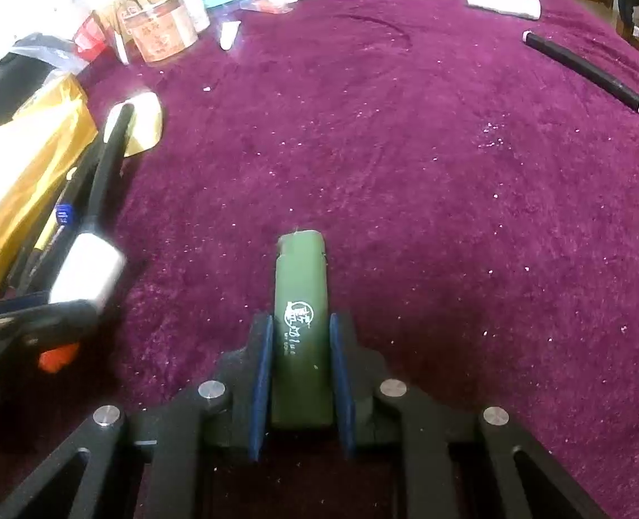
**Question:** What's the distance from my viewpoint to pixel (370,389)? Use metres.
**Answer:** 0.084 m

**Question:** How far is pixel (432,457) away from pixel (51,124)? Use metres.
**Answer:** 0.342 m

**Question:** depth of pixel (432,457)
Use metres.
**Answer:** 0.059 m

